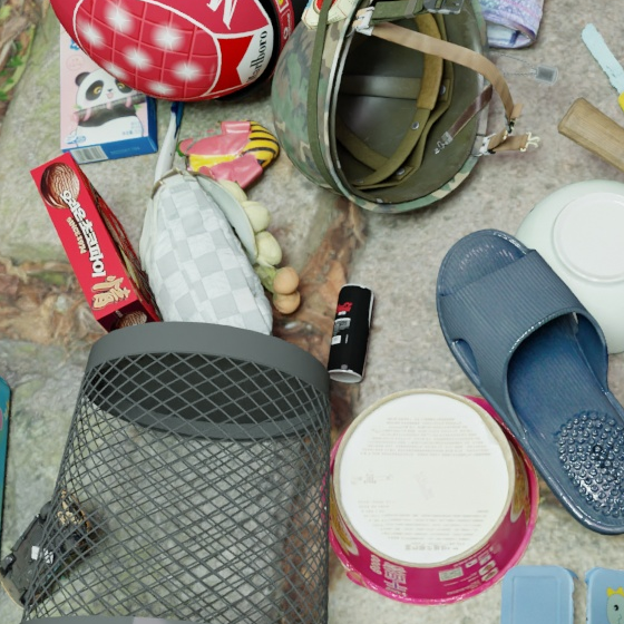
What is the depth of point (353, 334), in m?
0.862
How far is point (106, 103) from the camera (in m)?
0.986
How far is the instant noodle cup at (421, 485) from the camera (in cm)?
79.9
